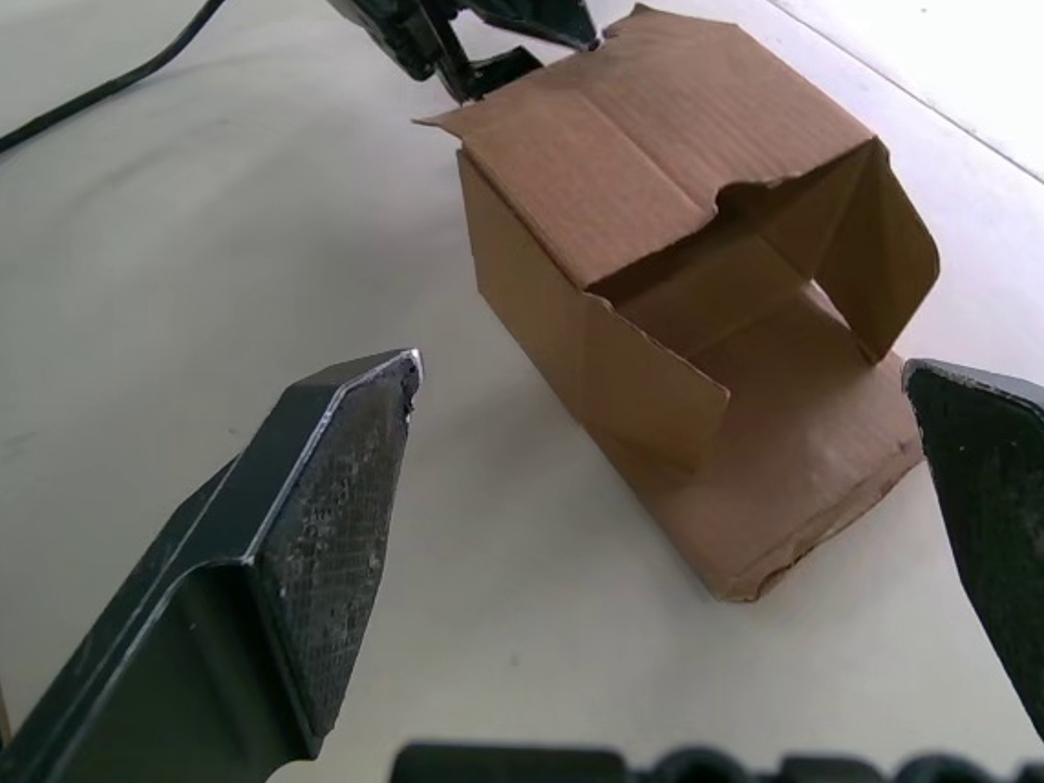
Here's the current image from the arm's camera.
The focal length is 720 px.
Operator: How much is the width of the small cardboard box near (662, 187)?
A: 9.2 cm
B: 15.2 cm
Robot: B
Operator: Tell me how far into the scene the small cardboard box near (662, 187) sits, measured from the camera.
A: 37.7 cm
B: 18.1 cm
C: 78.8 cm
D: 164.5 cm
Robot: B
